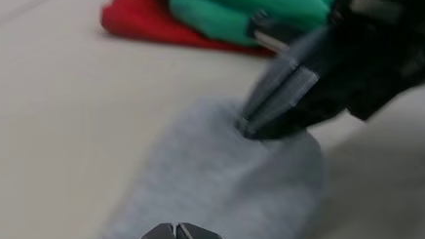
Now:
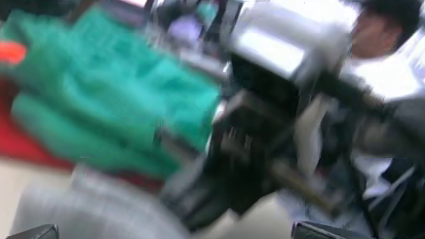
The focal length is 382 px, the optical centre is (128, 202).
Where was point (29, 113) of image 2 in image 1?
[184, 4]
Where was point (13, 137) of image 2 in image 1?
[172, 26]
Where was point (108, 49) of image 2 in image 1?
out of view
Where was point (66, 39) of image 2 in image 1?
out of view
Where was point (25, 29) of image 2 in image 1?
out of view
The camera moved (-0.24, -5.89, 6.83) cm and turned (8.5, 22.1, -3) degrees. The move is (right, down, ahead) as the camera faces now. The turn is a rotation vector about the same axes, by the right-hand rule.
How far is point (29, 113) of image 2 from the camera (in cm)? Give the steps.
Same point in image 1: (184, 4)
Lens distortion: small
Corrected for the turn = (184, 4) rotated by (-8.5, -22.1, 3) degrees = (44, 69)
Disparity in y = 69 − 113 = -44 px
Pixels from centre = 69 − 202 = -133 px
Depth = (focal length × move down − pixels from centre × move ahead) ÷ disparity = (382 × (-5.89) − (-133) × 6.83) ÷ (-44) = (-2249.98 − (-908.39)) ÷ (-44) = -1341.59 ÷ (-44) = 30.5 cm
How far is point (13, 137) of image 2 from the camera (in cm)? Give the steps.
Same point in image 1: (172, 26)
Lens distortion: small
Corrected for the turn = (172, 26) rotated by (-8.5, -22.1, 3) degrees = (31, 86)
Disparity in y = 86 − 137 = -51 px
Pixels from centre = 86 − 202 = -116 px
Depth = (focal length × move down − pixels from centre × move ahead) ÷ disparity = (382 × (-5.89) − (-116) × 6.83) ÷ (-51) = (-2249.98 − (-792.28)) ÷ (-51) = -1457.7 ÷ (-51) = 28.6 cm
